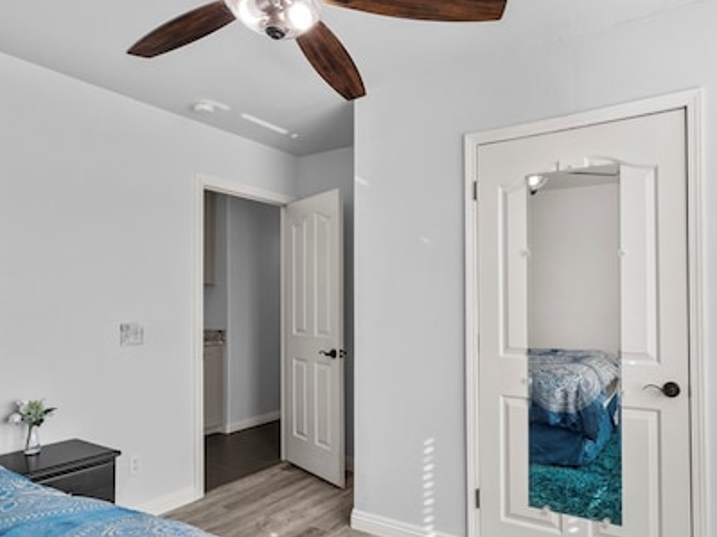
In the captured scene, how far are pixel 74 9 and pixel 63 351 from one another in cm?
167

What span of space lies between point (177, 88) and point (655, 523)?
130 inches

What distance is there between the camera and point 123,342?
3.23 metres

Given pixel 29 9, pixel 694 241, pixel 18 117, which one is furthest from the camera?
pixel 18 117

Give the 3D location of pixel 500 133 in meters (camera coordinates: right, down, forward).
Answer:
(0.71, -0.66, 2.45)

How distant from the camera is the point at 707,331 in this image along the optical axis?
5.95 ft

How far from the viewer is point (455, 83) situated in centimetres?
265

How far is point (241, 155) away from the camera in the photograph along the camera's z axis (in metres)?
3.95

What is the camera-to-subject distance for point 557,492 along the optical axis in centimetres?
220

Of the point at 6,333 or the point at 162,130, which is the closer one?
the point at 6,333

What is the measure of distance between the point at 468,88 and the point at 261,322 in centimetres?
371

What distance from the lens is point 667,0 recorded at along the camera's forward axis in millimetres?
1940

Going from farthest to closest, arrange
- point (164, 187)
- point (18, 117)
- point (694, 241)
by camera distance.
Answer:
point (164, 187)
point (18, 117)
point (694, 241)

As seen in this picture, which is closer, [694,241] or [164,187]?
[694,241]

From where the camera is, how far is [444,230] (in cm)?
264

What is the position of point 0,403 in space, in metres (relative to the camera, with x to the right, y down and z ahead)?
(-1.69, 0.66, 2.74)

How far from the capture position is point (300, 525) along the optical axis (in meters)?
2.98

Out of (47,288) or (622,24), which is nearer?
(622,24)

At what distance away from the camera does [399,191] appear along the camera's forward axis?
9.31ft

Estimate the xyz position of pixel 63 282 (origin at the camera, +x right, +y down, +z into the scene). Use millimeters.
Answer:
(-1535, 89, 3004)

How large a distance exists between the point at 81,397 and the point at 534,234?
8.49 feet

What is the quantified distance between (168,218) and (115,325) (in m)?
0.74

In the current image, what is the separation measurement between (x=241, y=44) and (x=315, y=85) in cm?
51
